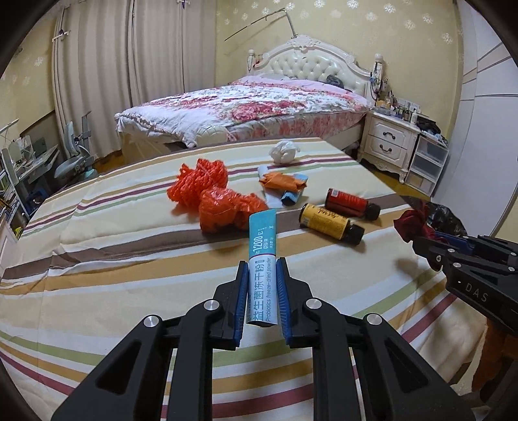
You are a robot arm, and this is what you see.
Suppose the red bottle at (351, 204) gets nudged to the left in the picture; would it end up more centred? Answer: yes
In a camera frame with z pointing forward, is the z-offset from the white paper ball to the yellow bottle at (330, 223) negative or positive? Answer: negative
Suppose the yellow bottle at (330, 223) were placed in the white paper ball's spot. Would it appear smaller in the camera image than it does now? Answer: yes
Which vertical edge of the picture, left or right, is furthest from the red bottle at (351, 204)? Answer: left
